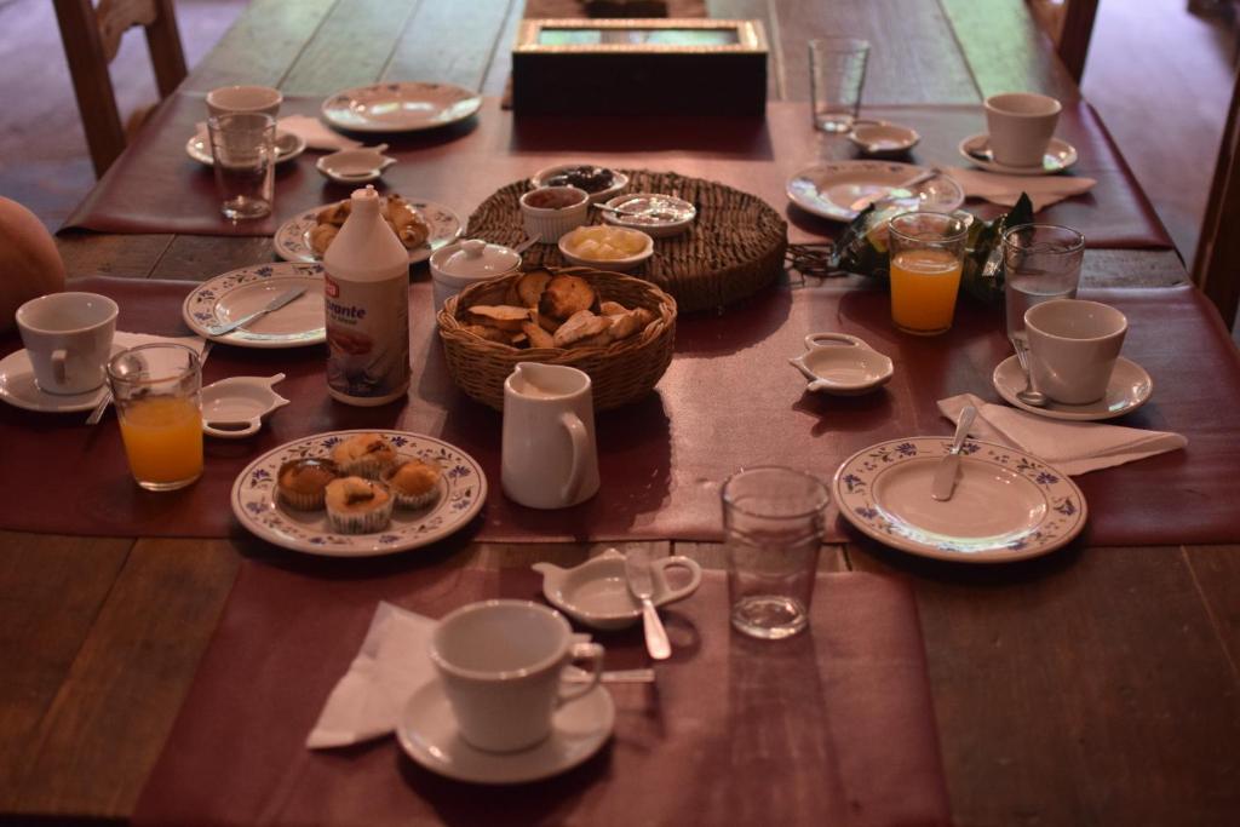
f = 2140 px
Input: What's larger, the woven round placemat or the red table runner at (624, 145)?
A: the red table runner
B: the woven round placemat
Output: A
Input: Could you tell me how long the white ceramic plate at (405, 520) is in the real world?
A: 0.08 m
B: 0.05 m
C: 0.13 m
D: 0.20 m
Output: D
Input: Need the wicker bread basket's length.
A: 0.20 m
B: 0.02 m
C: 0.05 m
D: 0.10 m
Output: A
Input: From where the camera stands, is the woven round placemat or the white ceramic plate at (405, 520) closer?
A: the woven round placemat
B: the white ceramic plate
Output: B
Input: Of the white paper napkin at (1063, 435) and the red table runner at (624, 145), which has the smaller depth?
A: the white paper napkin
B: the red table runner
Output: A
